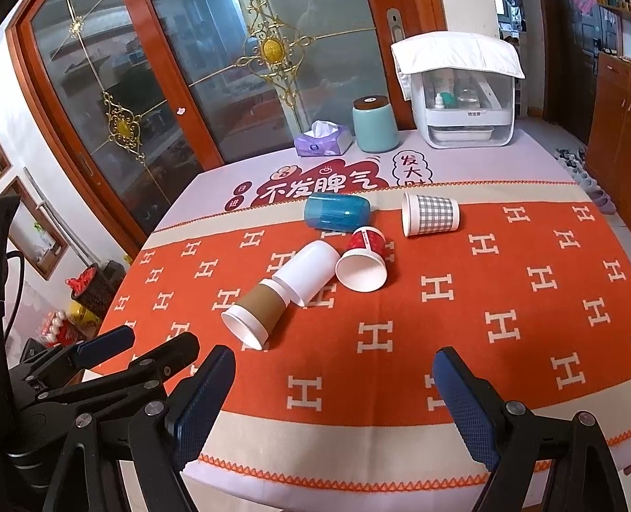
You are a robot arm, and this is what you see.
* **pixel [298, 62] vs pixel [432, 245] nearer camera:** pixel [432, 245]
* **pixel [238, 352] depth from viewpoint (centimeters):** 40.5
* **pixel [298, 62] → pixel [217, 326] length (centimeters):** 75.8
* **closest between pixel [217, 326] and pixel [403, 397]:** pixel [403, 397]
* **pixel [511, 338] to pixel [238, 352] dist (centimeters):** 39.9
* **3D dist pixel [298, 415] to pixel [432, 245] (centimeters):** 33.6
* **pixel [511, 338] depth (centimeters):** 28.9
